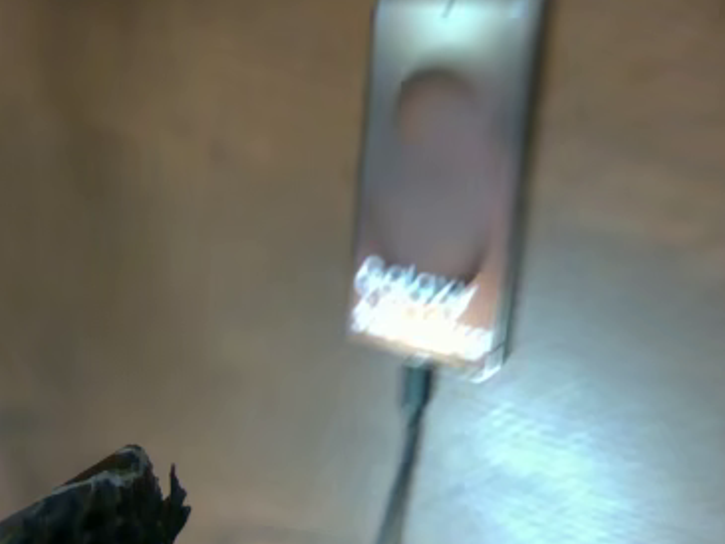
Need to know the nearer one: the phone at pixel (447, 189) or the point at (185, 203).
The phone at pixel (447, 189).

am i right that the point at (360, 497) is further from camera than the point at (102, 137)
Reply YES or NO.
NO.

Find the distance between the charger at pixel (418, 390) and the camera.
Roughly 31.4 cm.

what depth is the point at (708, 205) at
Roughly 23.8 cm.

